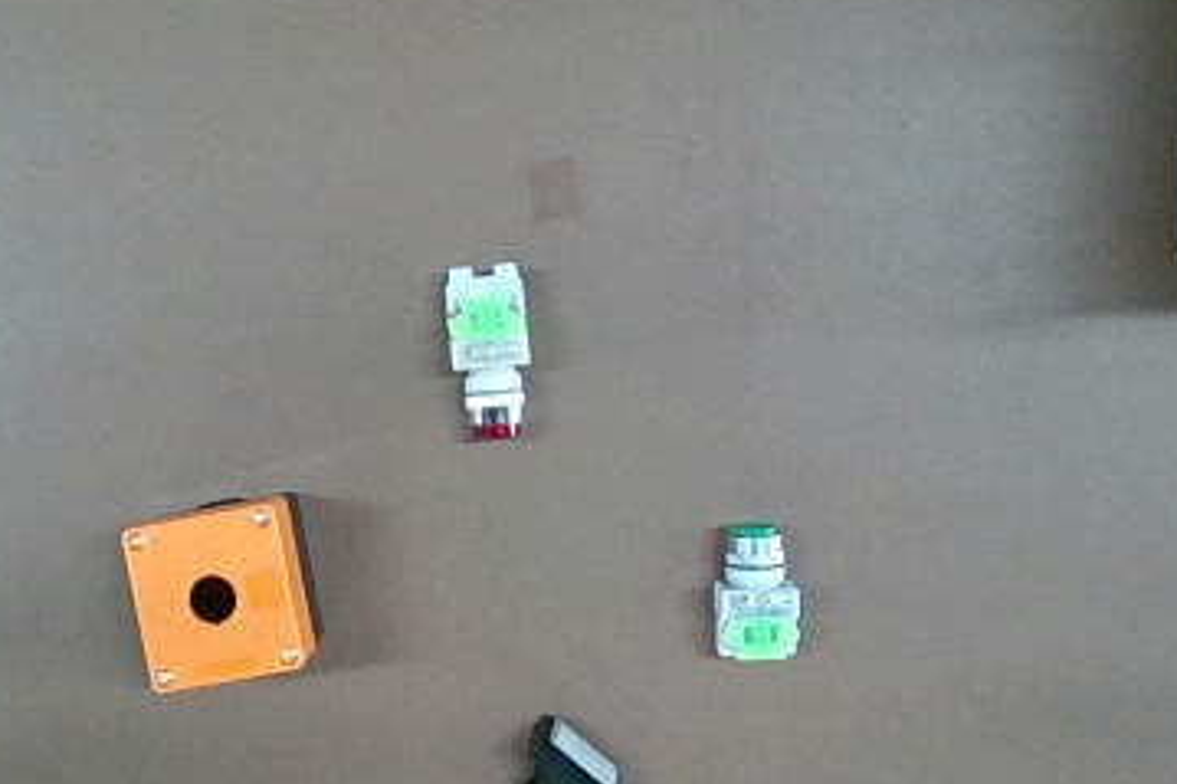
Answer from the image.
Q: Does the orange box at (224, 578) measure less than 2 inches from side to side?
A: Nope
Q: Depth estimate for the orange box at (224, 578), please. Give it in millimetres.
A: The orange box at (224, 578) has a depth from the camera of 581 millimetres.
